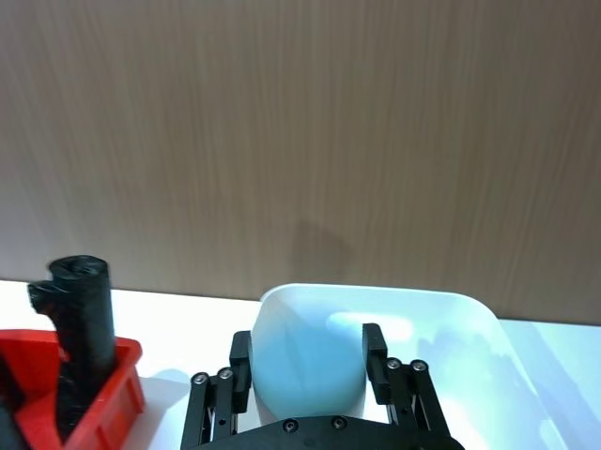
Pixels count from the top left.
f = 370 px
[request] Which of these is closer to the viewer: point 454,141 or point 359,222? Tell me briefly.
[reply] Going with point 454,141.
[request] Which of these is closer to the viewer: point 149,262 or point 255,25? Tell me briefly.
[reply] Going with point 255,25.
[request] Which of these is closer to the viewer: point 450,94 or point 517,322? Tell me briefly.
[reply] Going with point 450,94.
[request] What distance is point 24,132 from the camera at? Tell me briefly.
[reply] It's roughly 43.9cm from the lens.
